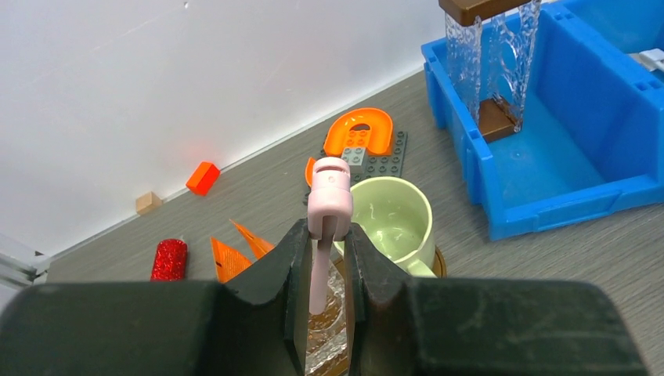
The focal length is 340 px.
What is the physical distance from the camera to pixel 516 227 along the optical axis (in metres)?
0.322

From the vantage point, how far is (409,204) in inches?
12.29

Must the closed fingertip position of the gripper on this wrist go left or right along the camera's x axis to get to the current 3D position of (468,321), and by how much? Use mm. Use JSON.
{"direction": "right", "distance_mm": 16}

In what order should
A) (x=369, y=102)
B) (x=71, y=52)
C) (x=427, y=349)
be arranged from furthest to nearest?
(x=369, y=102) > (x=71, y=52) > (x=427, y=349)

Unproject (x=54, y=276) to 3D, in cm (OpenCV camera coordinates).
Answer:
(-44.6, 14.2, 53.8)

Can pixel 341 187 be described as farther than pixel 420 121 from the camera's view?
No

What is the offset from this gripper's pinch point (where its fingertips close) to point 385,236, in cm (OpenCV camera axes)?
(6.1, 3.2, 21.4)

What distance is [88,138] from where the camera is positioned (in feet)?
1.580

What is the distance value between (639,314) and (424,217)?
0.659 feet

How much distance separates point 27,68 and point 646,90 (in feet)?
2.126

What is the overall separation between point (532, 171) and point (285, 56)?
0.369m

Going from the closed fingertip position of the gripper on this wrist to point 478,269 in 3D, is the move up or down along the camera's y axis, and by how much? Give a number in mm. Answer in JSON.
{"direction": "down", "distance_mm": 65}

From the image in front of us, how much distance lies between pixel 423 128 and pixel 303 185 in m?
0.192

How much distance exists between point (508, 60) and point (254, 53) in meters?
0.332

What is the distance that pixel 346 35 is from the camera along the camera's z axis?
51.6 centimetres

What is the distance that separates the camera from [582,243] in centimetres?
33.4

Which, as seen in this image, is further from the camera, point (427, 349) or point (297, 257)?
point (297, 257)

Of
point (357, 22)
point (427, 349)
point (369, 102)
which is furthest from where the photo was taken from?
point (369, 102)

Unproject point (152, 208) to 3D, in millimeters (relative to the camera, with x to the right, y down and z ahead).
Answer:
(-301, 34, 563)

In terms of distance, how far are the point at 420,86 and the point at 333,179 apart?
48.7 cm

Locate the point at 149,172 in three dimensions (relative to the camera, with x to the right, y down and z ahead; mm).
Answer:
(-298, -26, 551)

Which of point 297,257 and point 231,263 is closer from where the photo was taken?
point 297,257

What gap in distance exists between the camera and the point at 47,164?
1.594ft

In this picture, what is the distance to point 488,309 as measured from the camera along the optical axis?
33 mm

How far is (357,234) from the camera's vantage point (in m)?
0.124

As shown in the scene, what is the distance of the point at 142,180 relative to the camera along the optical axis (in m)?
0.556

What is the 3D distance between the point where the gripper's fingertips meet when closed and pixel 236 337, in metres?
0.107
